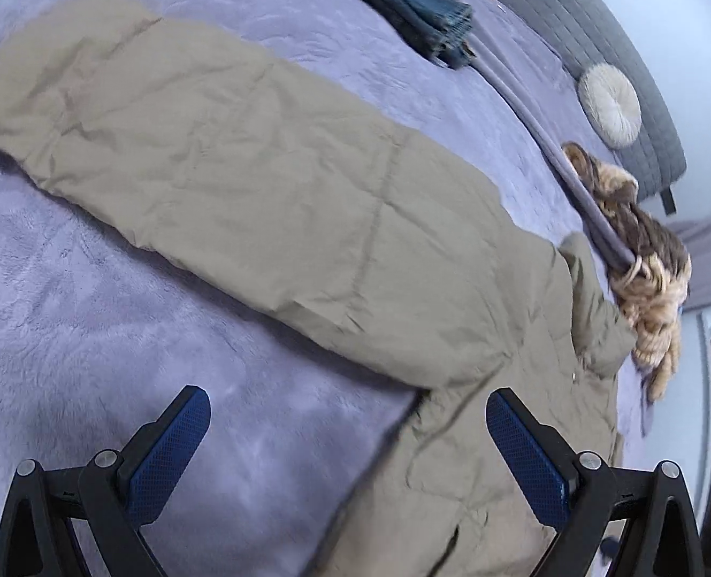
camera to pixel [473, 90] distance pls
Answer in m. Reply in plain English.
In this image, the depth of pixel [473, 90] is roughly 0.403 meters.
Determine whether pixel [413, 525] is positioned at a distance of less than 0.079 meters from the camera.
no
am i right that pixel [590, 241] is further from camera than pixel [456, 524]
yes
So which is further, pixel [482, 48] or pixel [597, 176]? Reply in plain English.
Looking at pixel [482, 48] and pixel [597, 176], the one further back is pixel [597, 176].
